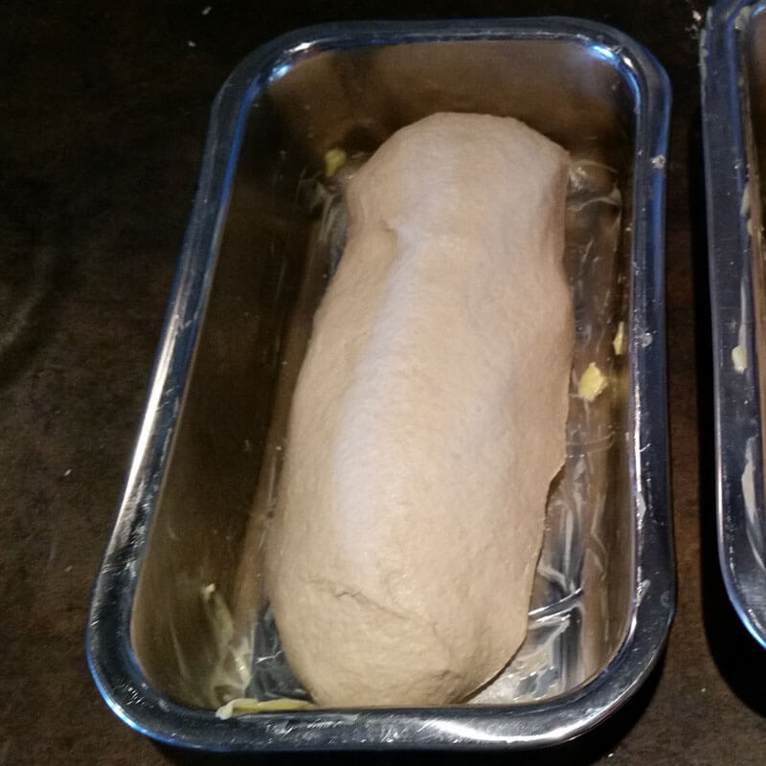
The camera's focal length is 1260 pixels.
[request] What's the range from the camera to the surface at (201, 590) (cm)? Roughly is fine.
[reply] Around 41 cm.
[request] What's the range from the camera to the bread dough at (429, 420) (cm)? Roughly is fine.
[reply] Around 40 cm.
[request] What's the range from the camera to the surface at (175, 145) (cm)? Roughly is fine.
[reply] Around 53 cm.
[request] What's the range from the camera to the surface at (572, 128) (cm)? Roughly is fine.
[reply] Around 48 cm.
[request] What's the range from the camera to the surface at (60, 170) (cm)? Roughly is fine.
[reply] Around 53 cm.
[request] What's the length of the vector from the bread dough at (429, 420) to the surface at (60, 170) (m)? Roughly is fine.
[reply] Around 0.22 m.
